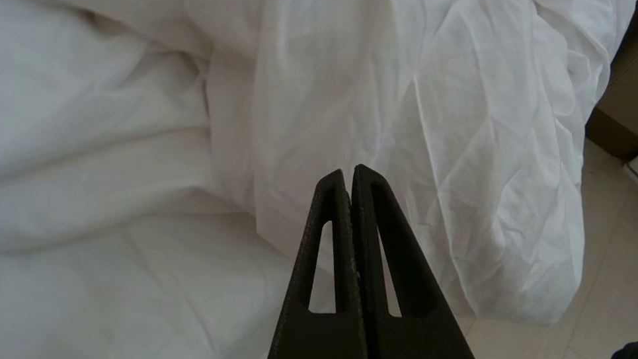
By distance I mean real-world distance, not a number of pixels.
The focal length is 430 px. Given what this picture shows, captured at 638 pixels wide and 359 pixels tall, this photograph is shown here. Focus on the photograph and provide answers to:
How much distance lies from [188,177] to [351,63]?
0.113m

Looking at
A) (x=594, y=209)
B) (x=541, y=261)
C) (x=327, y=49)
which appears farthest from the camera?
(x=594, y=209)

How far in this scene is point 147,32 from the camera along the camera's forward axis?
0.198m

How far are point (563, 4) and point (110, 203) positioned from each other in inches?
19.60

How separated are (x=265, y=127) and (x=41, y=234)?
12.8 cm

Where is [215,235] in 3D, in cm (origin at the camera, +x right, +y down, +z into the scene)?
(-6.5, 3.5, 26.5)

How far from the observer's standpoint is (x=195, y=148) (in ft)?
0.739

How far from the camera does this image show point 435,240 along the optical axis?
202 millimetres

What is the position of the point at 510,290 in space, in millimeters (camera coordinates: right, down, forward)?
(110, 64, 244)

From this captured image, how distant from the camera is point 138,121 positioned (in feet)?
0.667

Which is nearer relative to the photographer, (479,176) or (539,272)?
(479,176)

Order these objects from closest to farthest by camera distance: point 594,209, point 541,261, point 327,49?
point 327,49, point 541,261, point 594,209

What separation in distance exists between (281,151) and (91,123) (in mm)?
86

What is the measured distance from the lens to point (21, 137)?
0.175m

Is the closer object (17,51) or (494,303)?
(17,51)

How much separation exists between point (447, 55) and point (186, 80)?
127 millimetres

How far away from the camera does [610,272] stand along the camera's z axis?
3.576 ft

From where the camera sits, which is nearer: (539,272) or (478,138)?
(478,138)

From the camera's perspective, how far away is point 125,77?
196 mm

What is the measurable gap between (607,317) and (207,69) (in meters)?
1.175

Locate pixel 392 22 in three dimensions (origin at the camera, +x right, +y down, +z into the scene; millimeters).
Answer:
(26, -56, 156)

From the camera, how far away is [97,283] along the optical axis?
230 millimetres

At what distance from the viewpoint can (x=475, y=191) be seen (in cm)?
18.6
